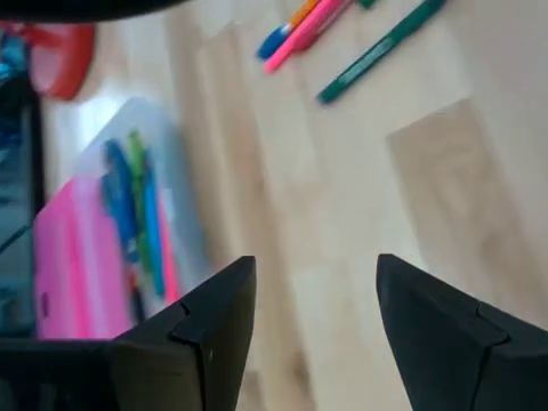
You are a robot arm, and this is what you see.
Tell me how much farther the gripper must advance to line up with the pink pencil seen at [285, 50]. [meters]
0.171
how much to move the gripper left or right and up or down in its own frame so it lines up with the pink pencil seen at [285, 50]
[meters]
0.010 to the left / 0.071 up
